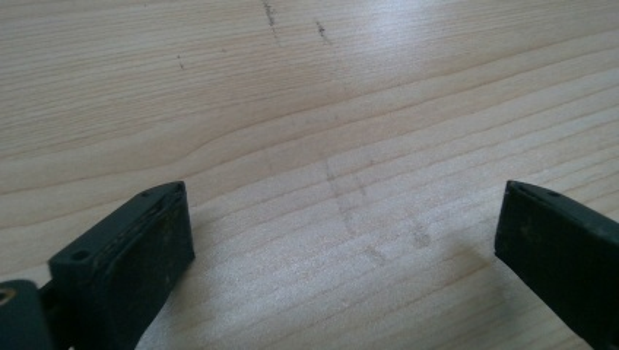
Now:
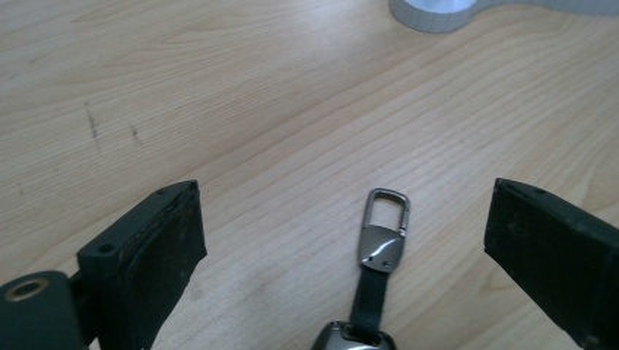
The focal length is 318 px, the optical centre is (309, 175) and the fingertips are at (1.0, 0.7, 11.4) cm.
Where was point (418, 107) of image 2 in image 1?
out of view
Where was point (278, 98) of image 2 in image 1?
[500, 28]
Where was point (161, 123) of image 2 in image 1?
[354, 25]
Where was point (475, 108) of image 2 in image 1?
out of view
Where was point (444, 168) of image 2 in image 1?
out of view
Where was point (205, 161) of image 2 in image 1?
[414, 78]
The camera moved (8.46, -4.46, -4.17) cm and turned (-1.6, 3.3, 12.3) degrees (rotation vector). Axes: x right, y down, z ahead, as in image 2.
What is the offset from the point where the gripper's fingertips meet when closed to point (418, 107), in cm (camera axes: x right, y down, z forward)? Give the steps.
Match in image 1: out of view, so can't triangulate
Depth by eye ≈ 19.2 cm
Right of the camera = (x - centre x) · depth / focal length = (418 - 309) · 19.2 / 318 = 6.6 cm
Down from the camera = (y - centre y) · depth / focal length = (107 - 175) · 19.2 / 318 = -4.1 cm
From the fingertips = (right, down, depth) - fingertips = (6.6, -4.1, 19.2) - (1.0, 0.7, 11.4) = (5.6, -4.8, 7.8) cm
Would the fingertips close on that exact spot? no
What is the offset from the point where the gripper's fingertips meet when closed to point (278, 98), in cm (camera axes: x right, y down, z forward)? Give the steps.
Match in image 1: (500, 28)
Lens distortion: small
With the camera's turn undone = (500, 28) rotated by (1.6, -3.3, -12.3) degrees = (443, -13)
Parallax in x = 443 - 278 = 165 px
Pixels from centre = 443 - 309 = 134 px
Depth = (focal length · move right - pixels from centre · move ahead) / parallax = (318 · 8.46 - 134 · (-4.17)) / 165 = (2690.28 - (-558.78)) / 165 = 3249.06 / 165 = 19.7 cm
Right of the camera = (x - centre x) · depth / focal length = (278 - 309) · 19.7 / 318 = -1.9 cm
Down from the camera = (y - centre y) · depth / focal length = (98 - 175) · 19.7 / 318 = -4.8 cm
From the fingertips = (right, down, depth) - fingertips = (-1.9, -4.8, 19.7) - (1.0, 0.7, 11.4) = (-2.9, -5.5, 8.3) cm
Would the fingertips close on that exact spot? no
